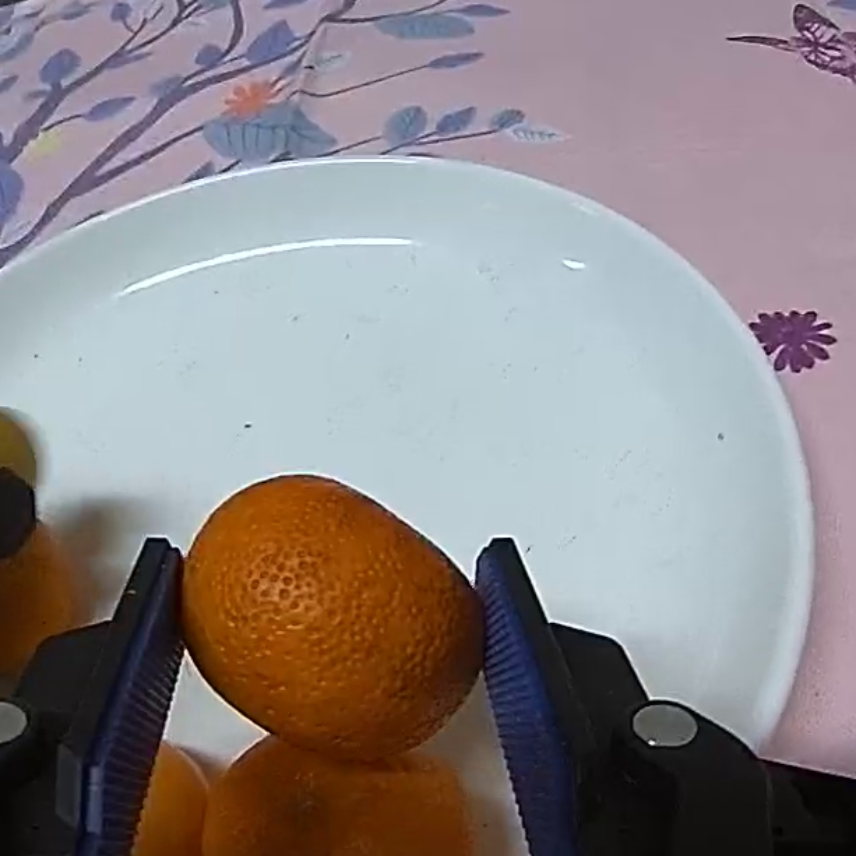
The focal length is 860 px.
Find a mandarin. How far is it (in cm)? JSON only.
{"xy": [323, 613], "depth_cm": 10.0}
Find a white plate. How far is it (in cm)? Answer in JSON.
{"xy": [462, 342], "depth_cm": 23.9}
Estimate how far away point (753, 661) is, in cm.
13.2
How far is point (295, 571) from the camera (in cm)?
10.2
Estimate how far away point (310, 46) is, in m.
0.404
